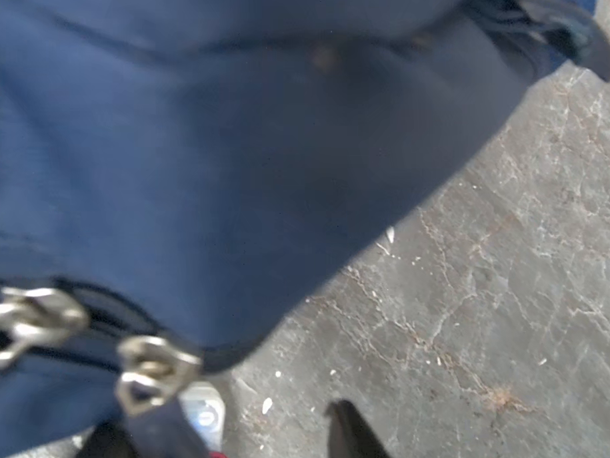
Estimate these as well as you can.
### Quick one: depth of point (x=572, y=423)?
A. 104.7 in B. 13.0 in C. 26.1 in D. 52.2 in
B

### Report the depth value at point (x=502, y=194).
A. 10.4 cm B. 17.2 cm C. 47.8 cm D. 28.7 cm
D

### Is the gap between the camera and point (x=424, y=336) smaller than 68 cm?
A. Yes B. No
A

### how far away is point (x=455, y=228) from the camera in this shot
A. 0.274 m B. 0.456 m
A

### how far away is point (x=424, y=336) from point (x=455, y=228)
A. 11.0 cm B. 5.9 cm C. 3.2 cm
B

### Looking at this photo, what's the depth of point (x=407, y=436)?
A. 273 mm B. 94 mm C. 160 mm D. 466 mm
A

